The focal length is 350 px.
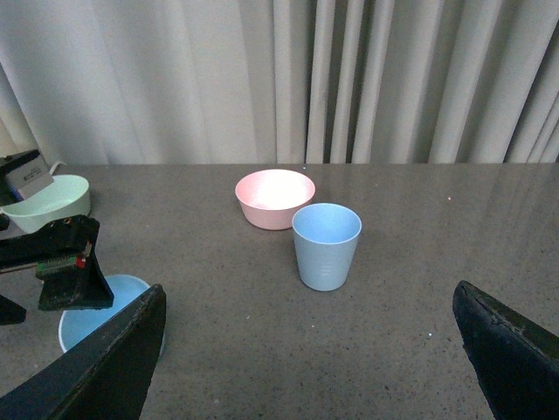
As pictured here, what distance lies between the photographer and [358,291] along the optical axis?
0.41 metres

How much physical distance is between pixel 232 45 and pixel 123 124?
268 mm

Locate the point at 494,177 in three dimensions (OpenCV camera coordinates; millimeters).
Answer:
(404, -69, 648)

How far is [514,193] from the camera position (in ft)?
1.96

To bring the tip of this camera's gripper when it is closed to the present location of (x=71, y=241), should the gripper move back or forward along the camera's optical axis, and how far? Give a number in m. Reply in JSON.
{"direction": "forward", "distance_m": 0.141}

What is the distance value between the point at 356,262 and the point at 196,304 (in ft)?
0.68

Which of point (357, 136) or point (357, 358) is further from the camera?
point (357, 136)

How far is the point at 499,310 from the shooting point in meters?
0.08

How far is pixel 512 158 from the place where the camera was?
2.255ft

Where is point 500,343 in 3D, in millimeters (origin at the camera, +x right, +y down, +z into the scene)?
(52, 30, 81)

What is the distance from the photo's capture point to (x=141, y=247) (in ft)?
1.60

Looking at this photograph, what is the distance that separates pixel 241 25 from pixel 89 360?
0.60 meters

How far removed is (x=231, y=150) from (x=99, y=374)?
0.65 m

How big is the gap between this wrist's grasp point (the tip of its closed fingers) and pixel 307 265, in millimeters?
296

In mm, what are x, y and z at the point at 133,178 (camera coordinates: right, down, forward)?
(-278, -67, 658)

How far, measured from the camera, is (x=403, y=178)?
0.65 metres

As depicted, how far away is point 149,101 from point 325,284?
1.583 ft

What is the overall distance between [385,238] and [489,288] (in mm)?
141

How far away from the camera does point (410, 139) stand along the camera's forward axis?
66.7 cm

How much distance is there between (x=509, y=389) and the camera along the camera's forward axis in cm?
7.9

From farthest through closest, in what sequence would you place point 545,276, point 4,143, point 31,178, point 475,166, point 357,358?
point 475,166 > point 4,143 > point 545,276 > point 357,358 > point 31,178

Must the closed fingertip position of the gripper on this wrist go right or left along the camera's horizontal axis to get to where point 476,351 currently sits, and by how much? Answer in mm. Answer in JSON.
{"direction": "right", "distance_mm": 43}

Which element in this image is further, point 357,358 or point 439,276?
point 439,276

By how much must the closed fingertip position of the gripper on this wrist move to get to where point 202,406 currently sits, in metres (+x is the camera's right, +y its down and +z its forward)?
(-0.075, 0.144, 0.199)

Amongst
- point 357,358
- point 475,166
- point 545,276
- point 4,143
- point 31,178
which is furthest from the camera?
point 475,166

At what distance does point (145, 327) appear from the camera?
8.5 centimetres
